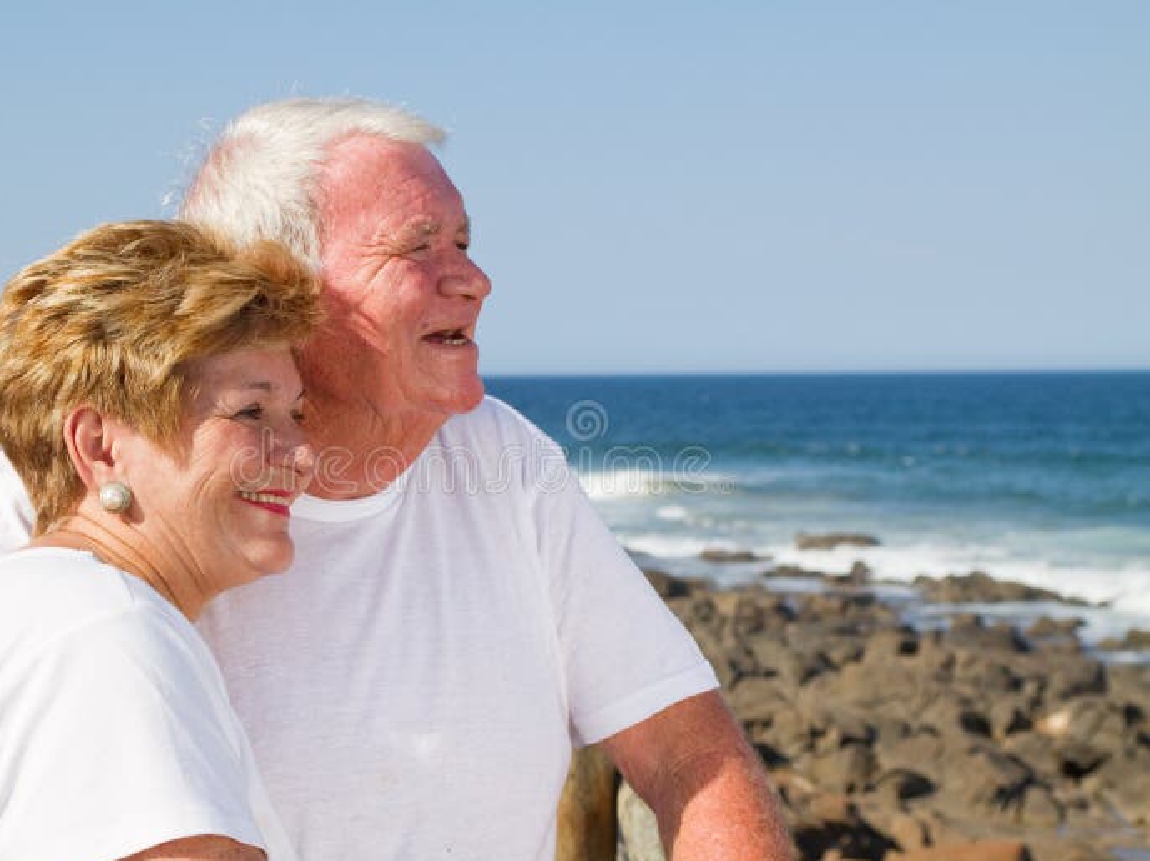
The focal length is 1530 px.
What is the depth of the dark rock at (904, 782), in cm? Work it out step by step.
Edge pixels: (876, 778), (933, 792)
Real size ≈ 35.0 cm
Size in pixels = √((933 − 876)² + (792 − 778)²) = 59 px
Distance = focal length × real size ÷ size in pixels = 1530 × 35.0 ÷ 59 = 907.6 cm
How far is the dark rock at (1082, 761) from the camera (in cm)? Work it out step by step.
Edge pixels: (1055, 756), (1109, 757)
Real size ≈ 35.1 cm
Size in pixels = √((1109 − 1055)² + (757 − 756)²) = 54 px
Distance = focal length × real size ÷ size in pixels = 1530 × 35.1 ÷ 54 = 994.5 cm
